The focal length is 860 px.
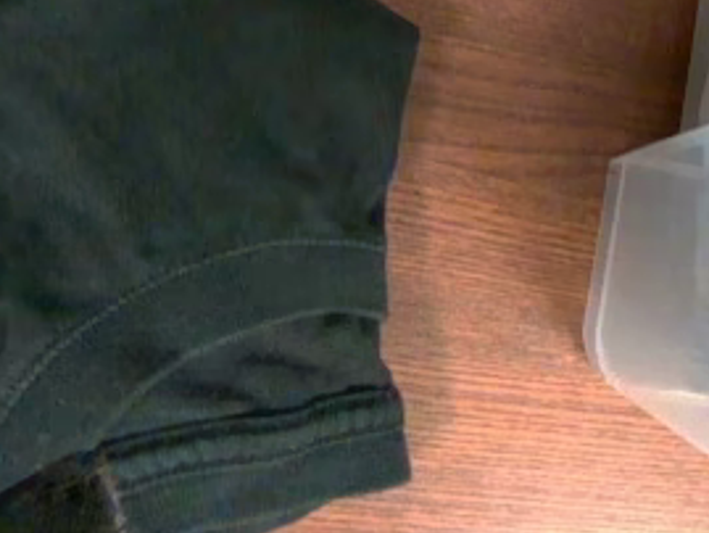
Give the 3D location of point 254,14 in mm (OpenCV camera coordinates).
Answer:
(-23, -59, 206)

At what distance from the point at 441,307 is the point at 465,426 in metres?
0.035

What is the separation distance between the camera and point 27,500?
0.090 m

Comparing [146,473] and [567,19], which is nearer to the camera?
[146,473]

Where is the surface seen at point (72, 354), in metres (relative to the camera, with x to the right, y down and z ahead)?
(-0.056, 0.017, 0.194)

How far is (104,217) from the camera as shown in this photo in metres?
0.194

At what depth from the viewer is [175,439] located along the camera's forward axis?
202 millimetres

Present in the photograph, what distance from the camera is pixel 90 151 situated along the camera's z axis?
0.194 m

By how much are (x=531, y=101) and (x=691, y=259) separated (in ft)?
0.219

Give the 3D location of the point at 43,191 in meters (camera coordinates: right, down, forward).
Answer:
(-0.062, -0.016, 0.192)

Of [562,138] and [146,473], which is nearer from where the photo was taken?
[146,473]

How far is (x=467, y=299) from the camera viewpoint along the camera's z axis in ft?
0.803

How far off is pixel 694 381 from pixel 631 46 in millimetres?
105

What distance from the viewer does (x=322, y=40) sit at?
21.3 centimetres

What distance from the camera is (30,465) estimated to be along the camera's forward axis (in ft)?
0.636

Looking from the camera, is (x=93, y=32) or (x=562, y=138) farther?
(x=562, y=138)

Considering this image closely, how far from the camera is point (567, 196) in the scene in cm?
24.8

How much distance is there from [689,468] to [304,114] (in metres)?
0.163

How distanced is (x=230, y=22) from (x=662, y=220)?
0.413ft

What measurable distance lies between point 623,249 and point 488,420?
0.210 feet

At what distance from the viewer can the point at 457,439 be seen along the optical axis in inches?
9.74
